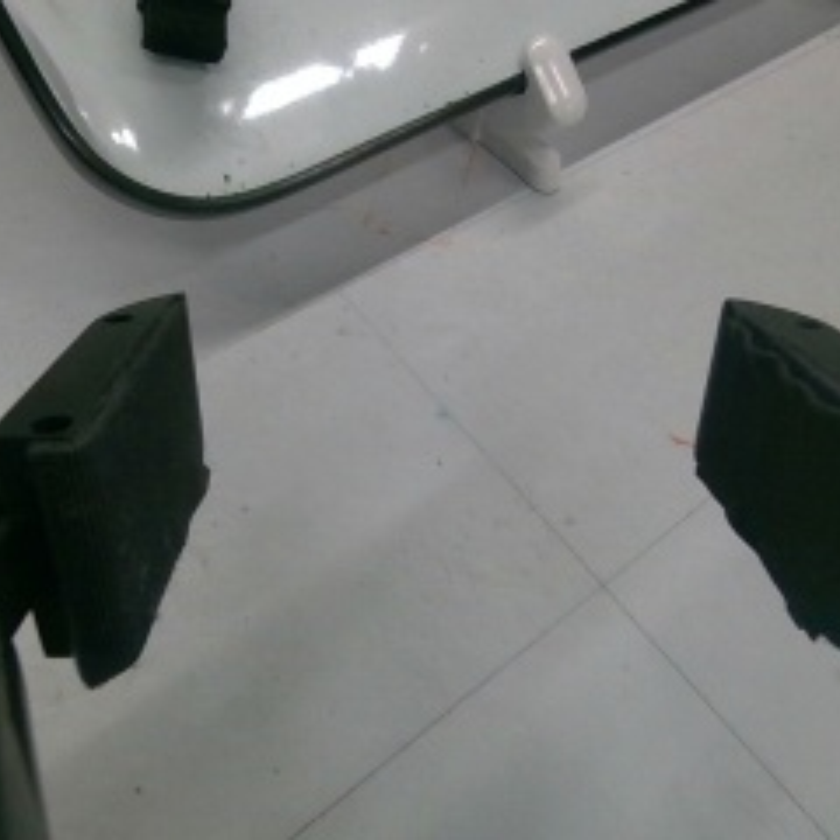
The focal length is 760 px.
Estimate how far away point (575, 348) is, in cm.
18.5
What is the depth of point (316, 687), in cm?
13.9
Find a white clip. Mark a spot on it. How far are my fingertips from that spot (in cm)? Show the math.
Where the fingertips would meet: pixel (439, 387), depth ≈ 10.8 cm
White clip: pixel (512, 127), depth ≈ 20.4 cm
Forward = object depth - fingertip depth = 20.4 - 10.8 = 9.6 cm
Right of the fingertips ≈ 2.4 cm
Down from the fingertips ≈ -7.4 cm
Total distance = sqrt(forward^2 + right^2 + down^2) = sqrt(9.6^2 + 2.4^2 + (-7.4)^2) = 12.4 cm
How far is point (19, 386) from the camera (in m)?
0.168
